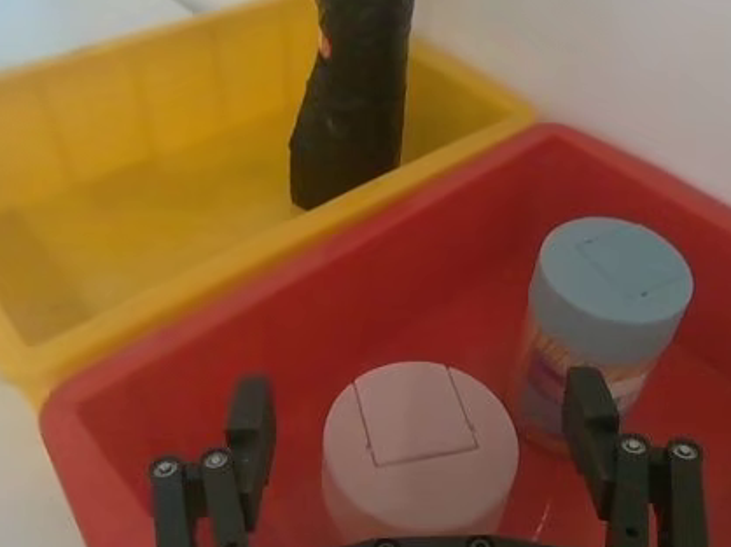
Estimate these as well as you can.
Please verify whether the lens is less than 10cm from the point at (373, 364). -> no
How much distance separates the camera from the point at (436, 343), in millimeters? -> approximately 290mm
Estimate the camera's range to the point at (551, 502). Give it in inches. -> approximately 9.6in
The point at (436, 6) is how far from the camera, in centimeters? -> approximately 34.4cm
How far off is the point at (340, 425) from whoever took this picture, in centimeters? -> approximately 17.4cm
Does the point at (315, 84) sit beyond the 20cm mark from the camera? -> yes
